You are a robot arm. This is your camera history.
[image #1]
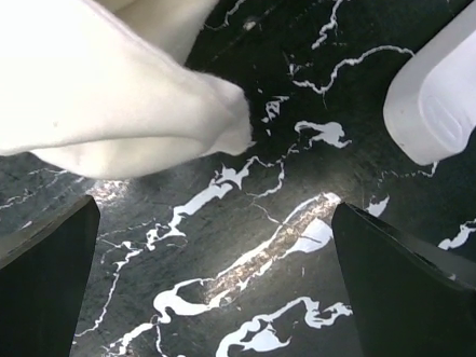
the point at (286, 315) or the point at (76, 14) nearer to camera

That's the point at (76, 14).

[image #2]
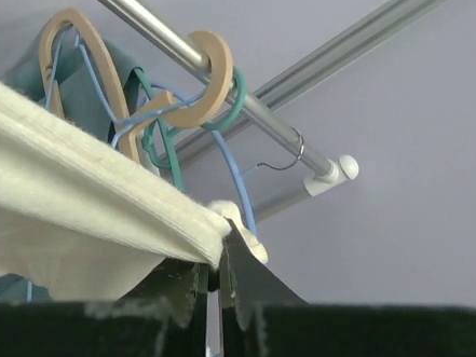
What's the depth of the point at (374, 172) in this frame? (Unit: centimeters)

Roughly 50.5 centimeters from the viewpoint.

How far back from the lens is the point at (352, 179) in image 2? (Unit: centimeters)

Depth: 51.8 centimeters.

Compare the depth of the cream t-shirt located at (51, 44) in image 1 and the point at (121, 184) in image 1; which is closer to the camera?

The cream t-shirt located at (51, 44) in image 1 is closer to the camera.

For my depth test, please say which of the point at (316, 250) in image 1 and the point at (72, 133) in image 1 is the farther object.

The point at (316, 250) in image 1 is the farther one.

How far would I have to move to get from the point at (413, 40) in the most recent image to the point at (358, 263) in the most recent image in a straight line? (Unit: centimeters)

Approximately 26.7 centimeters.

